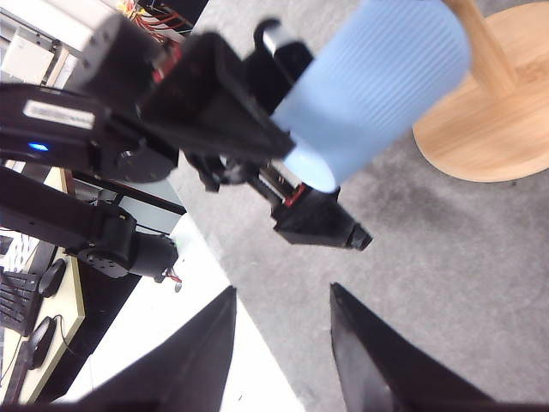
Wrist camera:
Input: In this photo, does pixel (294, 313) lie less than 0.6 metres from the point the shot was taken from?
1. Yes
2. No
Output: 1. Yes
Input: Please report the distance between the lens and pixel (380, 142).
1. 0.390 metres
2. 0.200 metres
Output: 2. 0.200 metres
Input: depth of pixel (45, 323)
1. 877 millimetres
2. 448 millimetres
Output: 1. 877 millimetres
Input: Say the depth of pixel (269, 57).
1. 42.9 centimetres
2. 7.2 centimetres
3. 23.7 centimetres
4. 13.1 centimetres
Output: 3. 23.7 centimetres
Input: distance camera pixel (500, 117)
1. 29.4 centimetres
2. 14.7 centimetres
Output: 1. 29.4 centimetres
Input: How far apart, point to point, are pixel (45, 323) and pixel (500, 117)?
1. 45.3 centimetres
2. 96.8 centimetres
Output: 2. 96.8 centimetres
